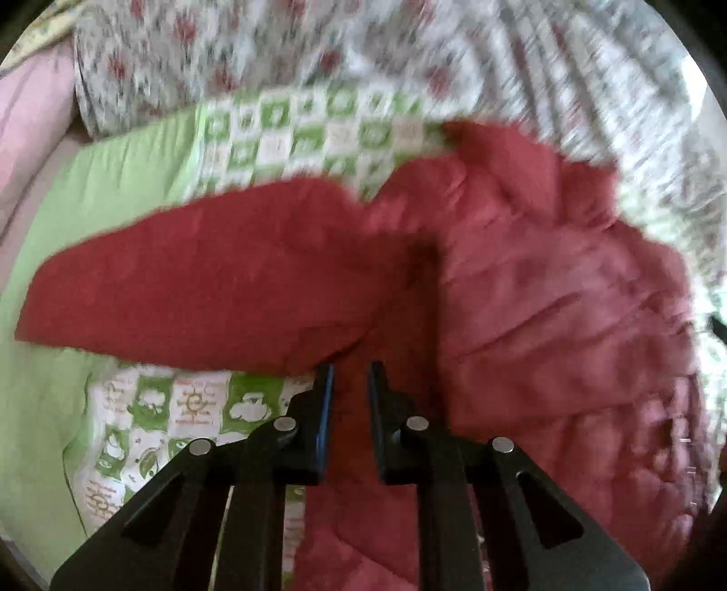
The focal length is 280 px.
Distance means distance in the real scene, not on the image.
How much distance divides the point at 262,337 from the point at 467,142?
10.59 inches

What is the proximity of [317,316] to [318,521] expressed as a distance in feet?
0.383

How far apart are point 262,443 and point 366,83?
37.6 centimetres

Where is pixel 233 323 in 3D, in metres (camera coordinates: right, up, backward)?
(-0.074, -0.016, -0.166)

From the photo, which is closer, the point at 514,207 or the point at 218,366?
the point at 218,366

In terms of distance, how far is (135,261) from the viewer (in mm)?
190

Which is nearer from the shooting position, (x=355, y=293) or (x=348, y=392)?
(x=348, y=392)

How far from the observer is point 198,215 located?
21.2 cm

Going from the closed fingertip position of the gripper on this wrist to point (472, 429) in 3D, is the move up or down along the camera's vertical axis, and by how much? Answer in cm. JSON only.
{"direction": "down", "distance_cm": 3.5}

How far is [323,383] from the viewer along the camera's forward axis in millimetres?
99

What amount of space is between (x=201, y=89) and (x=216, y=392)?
379 mm

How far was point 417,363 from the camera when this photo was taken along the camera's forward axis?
14.8cm

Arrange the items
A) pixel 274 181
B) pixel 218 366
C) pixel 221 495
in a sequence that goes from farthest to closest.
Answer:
pixel 274 181 → pixel 218 366 → pixel 221 495

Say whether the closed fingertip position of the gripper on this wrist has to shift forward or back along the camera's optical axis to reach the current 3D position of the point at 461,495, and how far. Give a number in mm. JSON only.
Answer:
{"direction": "back", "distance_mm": 84}

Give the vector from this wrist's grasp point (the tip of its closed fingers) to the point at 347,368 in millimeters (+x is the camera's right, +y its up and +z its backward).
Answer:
(-1, -5, -25)

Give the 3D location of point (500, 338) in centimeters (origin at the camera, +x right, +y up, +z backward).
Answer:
(8.3, -2.3, -13.9)

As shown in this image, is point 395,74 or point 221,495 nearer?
point 221,495

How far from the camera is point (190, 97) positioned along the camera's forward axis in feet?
0.889

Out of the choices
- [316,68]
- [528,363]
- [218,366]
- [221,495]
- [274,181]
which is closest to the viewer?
[221,495]

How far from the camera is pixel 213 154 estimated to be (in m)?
0.293

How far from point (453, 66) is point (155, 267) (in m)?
0.391

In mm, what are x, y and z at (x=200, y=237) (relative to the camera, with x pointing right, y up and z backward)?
(-120, 48, -198)

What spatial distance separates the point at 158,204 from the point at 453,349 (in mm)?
343

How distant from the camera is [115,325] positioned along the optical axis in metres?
0.165

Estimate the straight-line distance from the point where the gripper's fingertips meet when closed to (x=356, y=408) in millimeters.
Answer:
26

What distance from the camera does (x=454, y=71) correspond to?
0.247 m

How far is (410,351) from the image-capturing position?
0.152m
